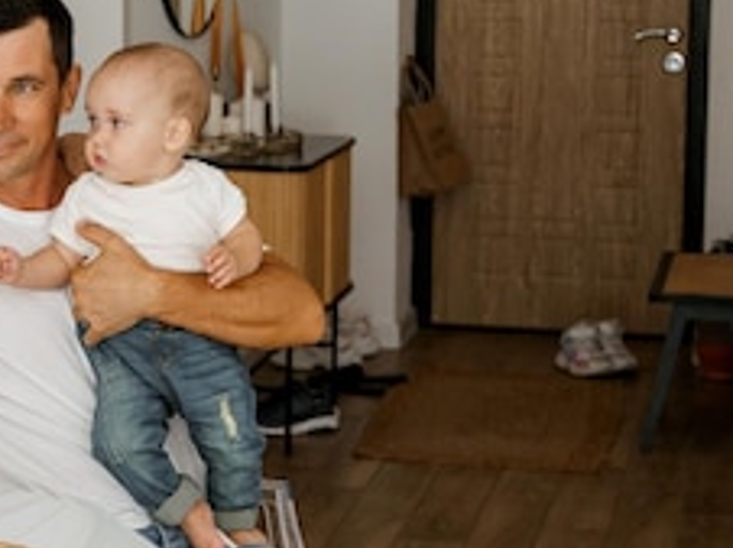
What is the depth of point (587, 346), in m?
6.63
